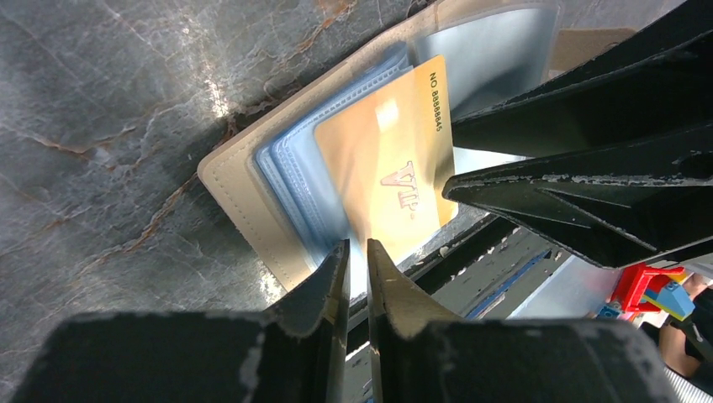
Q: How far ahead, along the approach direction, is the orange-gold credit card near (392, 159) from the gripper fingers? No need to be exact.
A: Looks like 2 centimeters.
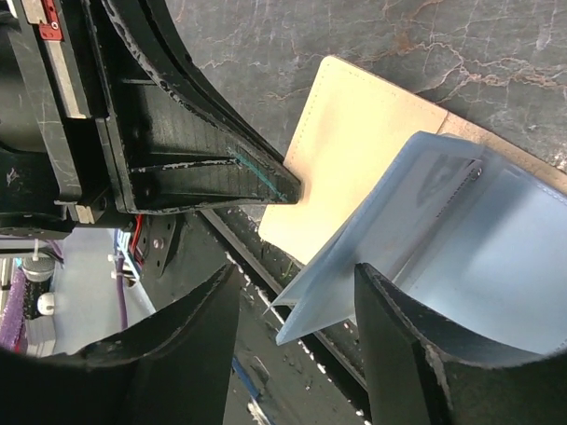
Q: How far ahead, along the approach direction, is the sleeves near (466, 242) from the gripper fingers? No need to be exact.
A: Looks like 2 centimeters.
